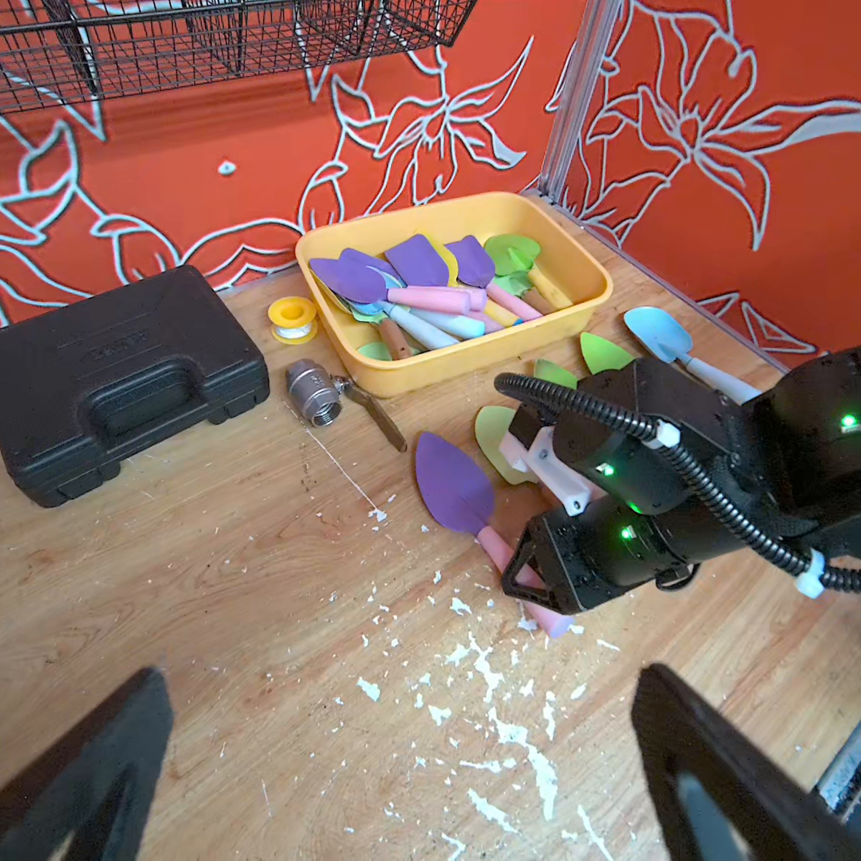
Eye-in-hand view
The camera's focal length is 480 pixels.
Query: remaining gripper advance to the purple-bladed shovel @ (453, 485)?
Result: Approximately 33.8 centimetres.
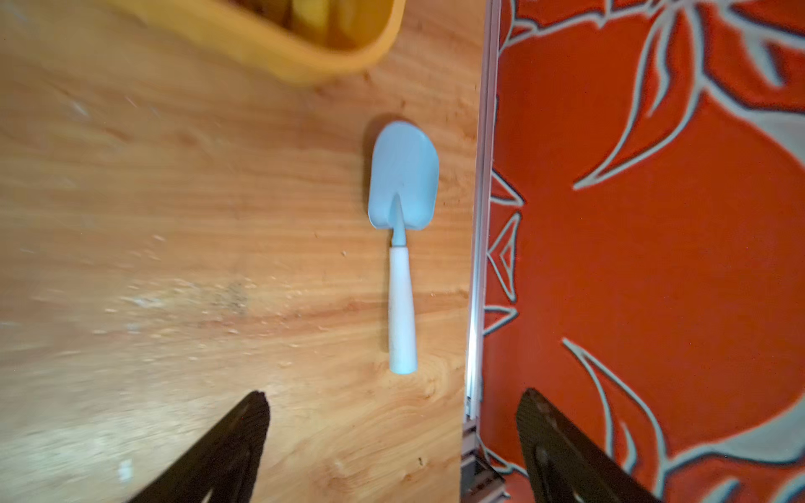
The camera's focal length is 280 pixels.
Query: remaining gripper advance to the pale blue shovel @ (401, 305)?
Result: Approximately 13.7 centimetres.
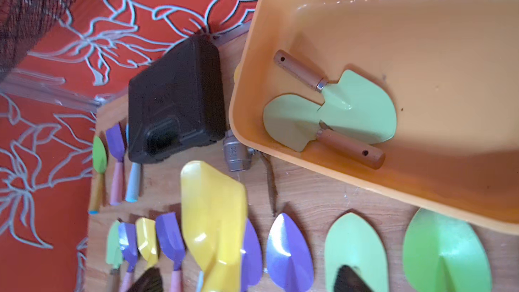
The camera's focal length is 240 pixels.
Query: remaining gripper advance to the box @ (469, 91)?
Result: Approximately 19.6 centimetres.
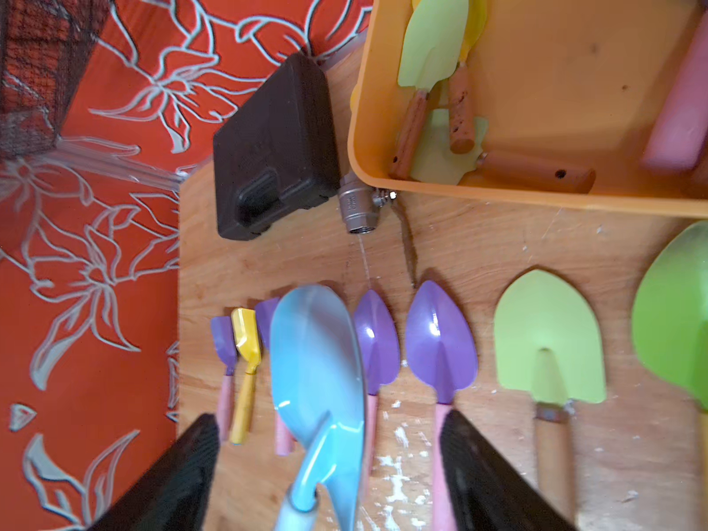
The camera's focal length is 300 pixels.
Query: remaining gripper advance to the storage box @ (559, 200)?
Result: Approximately 12.8 centimetres.
